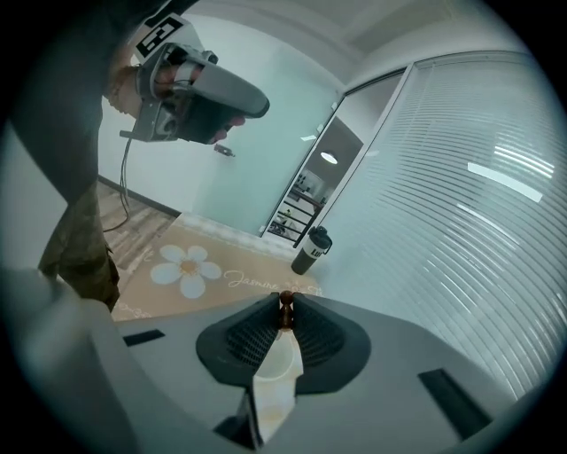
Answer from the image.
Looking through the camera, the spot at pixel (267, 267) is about 463 millimetres away.
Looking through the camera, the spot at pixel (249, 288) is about 349 millimetres away.
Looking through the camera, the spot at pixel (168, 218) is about 1269 millimetres away.
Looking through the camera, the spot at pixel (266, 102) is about 106 millimetres away.
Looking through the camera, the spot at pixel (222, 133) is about 139 millimetres away.
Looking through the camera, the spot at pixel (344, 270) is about 508 millimetres away.
